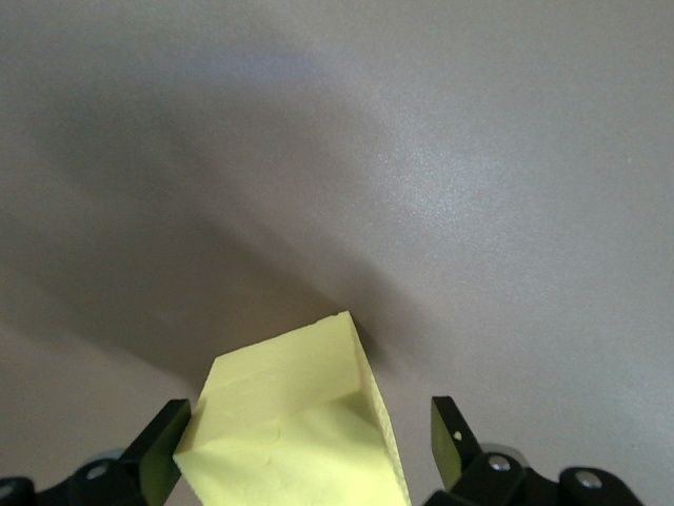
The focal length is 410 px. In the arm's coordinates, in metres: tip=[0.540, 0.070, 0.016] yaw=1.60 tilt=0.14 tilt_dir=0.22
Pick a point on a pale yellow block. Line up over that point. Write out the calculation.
Pale yellow block: at (284, 422)
Going straight down, the gripper lands at: (312, 403)
Gap right in the image ≈ -0.006 m
Gap up in the image ≈ 0.020 m (measured parallel to the ground, though from here the point appears below the landing spot)
Image right, in the arm's axes = (cos(yaw), sin(yaw)) = (cos(1.60), sin(1.60)) = (-0.029, 1.000)
Image up, in the arm's axes = (-sin(yaw), cos(yaw)) = (-1.000, -0.029)
Move = gap right * image right + gap up * image up = -0.006 * (-0.029, 1.000) + 0.020 * (-1.000, -0.029) = (-0.020, -0.007) m
Target = tip + move = (0.540, 0.070) + (-0.020, -0.007) = (0.520, 0.063) m
Length of the move = sqrt((-0.020)^2 + (-0.007)^2) = 0.021 m
Lined up to begin with (within 0.02 m)? 0.021 >= 0.02, so no
